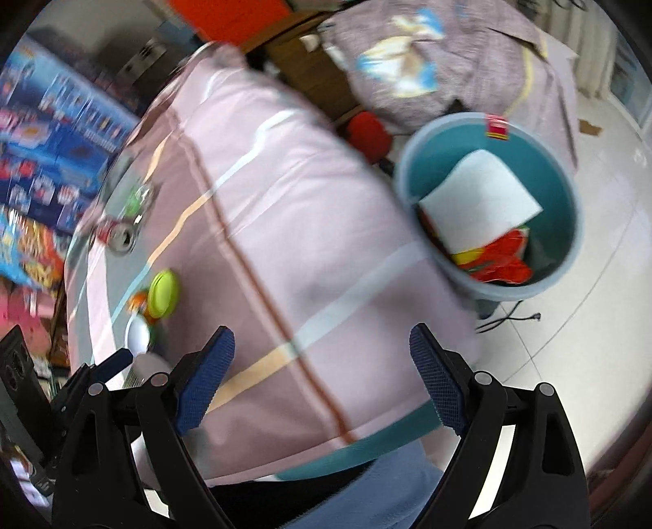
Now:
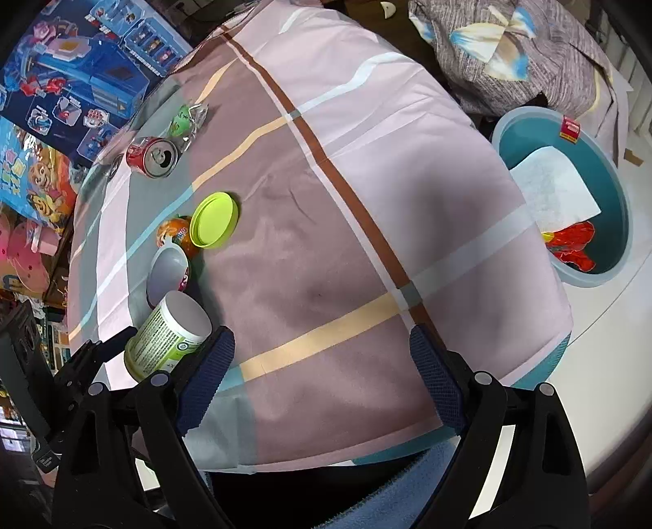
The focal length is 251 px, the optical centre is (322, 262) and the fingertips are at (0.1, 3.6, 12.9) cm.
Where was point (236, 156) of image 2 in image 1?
[174, 236]
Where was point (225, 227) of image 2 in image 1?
[169, 300]
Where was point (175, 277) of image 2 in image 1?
[143, 342]
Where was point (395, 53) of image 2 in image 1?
[286, 110]
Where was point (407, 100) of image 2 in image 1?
[286, 167]
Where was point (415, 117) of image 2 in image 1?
[292, 184]
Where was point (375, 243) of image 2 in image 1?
[265, 307]
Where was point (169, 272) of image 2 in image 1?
[139, 338]
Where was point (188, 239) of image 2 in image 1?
[147, 311]
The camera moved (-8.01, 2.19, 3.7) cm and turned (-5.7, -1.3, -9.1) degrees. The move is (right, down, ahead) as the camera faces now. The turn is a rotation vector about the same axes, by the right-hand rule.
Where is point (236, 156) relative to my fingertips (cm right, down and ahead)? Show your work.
Same point in image 1: (174, 236)
Lens distortion: too large to triangulate
Depth: about 23.7 cm
Right of the camera: about -9.1 cm
Down from the camera: about -11.1 cm
From the fingertips = (right, down, depth) - fingertips = (-9.1, -11.1, 23.7) - (0.1, 3.6, 12.9) = (-9.2, -14.7, 10.8) cm
Between the fingers? no
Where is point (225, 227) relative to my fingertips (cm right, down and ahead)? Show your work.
Same point in image 1: (169, 300)
Lens distortion: too large to triangulate
Depth: about 21.2 cm
Right of the camera: about -8.7 cm
Down from the camera: about -3.1 cm
From the fingertips = (right, down, depth) - fingertips = (-8.7, -3.1, 21.2) - (0.1, 3.6, 12.9) = (-8.8, -6.7, 8.3) cm
Between the fingers? no
